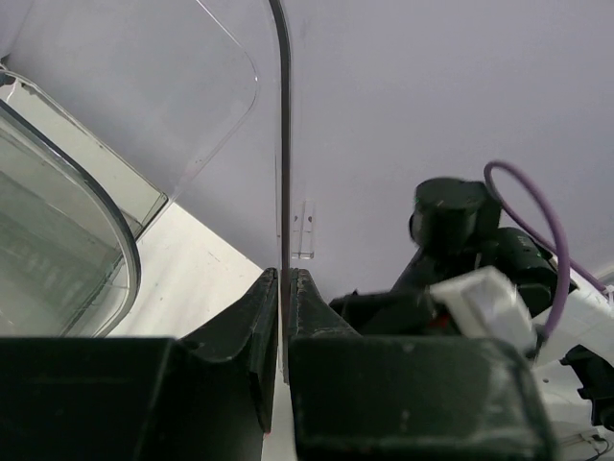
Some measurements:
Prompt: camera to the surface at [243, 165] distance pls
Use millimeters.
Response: 657 millimeters

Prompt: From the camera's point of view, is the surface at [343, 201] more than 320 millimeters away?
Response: Yes

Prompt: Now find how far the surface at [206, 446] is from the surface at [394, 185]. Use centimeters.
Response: 64.5 centimeters

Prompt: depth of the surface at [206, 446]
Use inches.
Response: 1.8 inches

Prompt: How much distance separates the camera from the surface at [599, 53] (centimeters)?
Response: 50.7 centimeters

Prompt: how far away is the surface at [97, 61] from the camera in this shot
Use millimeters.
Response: 581 millimeters

